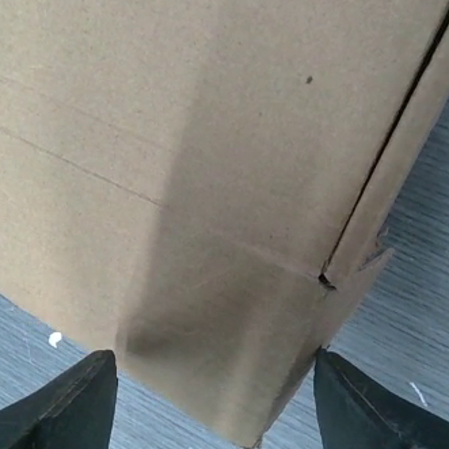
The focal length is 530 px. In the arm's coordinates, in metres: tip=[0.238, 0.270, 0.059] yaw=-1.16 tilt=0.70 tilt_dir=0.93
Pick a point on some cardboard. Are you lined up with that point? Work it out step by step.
Cardboard: pixel (166, 152)
Where the gripper would land, going straight down: (210, 358)
Offset right in the image ≈ -0.002 m
Offset up in the image ≈ 0.056 m
Image right, in the arm's axes = (cos(yaw), sin(yaw)) = (cos(-1.16), sin(-1.16)) = (0.399, -0.917)
Image up, in the arm's axes = (-sin(yaw), cos(yaw)) = (0.917, 0.399)
Move = offset right × image right + offset up × image up = -0.002 × (0.399, -0.917) + 0.056 × (0.917, 0.399) = (0.051, 0.024) m
Goal = tip + move = (0.238, 0.270) + (0.051, 0.024) = (0.289, 0.294) m
Distance to move = √(0.051² + 0.024²) = 0.056 m
Lined up (within 0.02 m)? 0.056 ≥ 0.02, so no
